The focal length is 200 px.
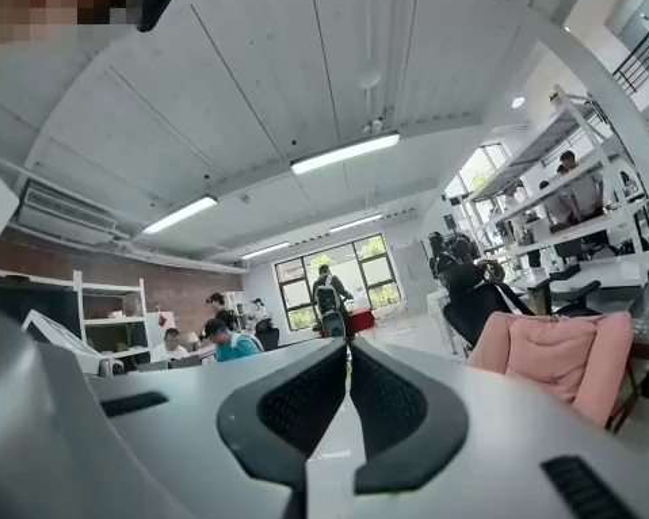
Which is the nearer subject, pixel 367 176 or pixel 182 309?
pixel 367 176

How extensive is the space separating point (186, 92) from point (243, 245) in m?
3.556

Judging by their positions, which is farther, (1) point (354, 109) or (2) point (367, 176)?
(2) point (367, 176)

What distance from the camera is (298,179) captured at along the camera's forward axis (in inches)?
113.48

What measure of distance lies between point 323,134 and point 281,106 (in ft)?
2.062

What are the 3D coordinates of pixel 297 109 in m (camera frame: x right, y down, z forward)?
(-0.300, -1.431, 1.676)

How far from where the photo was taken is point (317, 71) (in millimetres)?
1299

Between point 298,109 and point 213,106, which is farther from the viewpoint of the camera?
point 298,109

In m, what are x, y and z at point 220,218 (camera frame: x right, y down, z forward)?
(-1.885, -0.694, 3.494)

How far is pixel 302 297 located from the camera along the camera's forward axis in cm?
562.1

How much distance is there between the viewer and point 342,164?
2.733 metres

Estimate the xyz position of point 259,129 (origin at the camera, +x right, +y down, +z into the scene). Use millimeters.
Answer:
(-701, -1305, 1834)

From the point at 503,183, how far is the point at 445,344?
245.7 cm

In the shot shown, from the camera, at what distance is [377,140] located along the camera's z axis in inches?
71.99

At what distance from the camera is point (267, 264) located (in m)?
5.886

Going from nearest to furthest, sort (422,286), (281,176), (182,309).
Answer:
(281,176) → (182,309) → (422,286)

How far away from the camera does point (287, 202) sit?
353.0 cm

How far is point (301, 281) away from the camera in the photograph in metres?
5.662

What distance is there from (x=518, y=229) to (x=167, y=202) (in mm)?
4814

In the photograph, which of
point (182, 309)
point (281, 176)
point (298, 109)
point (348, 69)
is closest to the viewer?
point (348, 69)

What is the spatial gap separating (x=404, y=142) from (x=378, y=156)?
422mm

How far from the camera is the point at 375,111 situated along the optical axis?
6.076ft

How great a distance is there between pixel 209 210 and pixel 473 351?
12.152 ft
